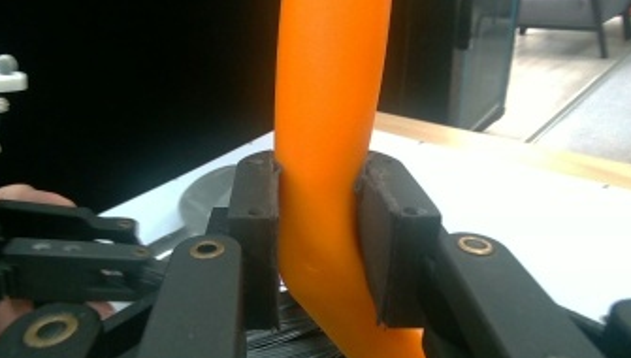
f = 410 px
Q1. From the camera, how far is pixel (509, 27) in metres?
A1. 1.88

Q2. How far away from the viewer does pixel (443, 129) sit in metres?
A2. 0.61

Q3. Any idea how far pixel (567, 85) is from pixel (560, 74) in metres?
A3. 0.24

